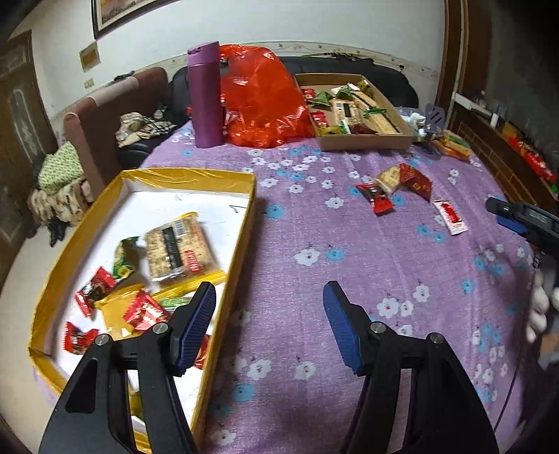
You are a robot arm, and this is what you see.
What distance separates the dark red pouch seen at column 415, row 182 from the brown cardboard box seen at column 367, row 141?
(A) 12 cm (B) 20 cm
=> (A) 12 cm
I'd like to know how much farther the purple flask seen at column 206, row 101 is than the cracker pack seen at column 176, row 246 from where the camera is.
(A) 25 cm (B) 51 cm (C) 13 cm (D) 104 cm
=> (C) 13 cm
I want to know how far the red candy seen at column 376, row 197 is from the camera.
(A) 14 cm (B) 28 cm
=> (B) 28 cm
How far does the camera sit from the red plastic bag seen at column 260, row 101?
(A) 60 cm (B) 175 cm (C) 103 cm (D) 35 cm
=> (D) 35 cm
